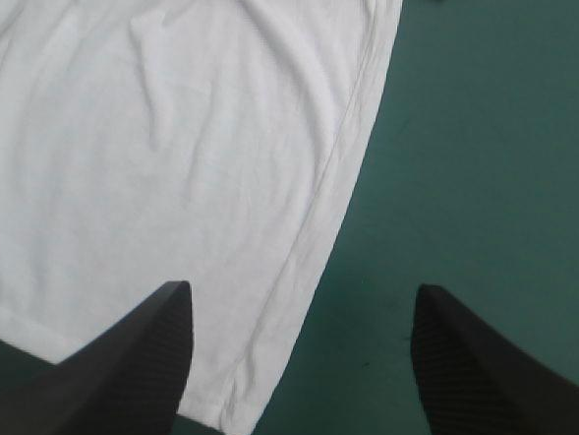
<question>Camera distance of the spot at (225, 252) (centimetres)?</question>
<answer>33 centimetres</answer>
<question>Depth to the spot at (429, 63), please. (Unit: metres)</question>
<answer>0.34 metres</answer>
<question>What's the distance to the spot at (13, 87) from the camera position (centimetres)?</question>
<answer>35 centimetres</answer>
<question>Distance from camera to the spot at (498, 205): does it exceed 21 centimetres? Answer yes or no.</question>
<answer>yes</answer>
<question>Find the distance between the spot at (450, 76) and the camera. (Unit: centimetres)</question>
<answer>34 centimetres</answer>
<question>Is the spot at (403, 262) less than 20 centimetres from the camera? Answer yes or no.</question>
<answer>no</answer>
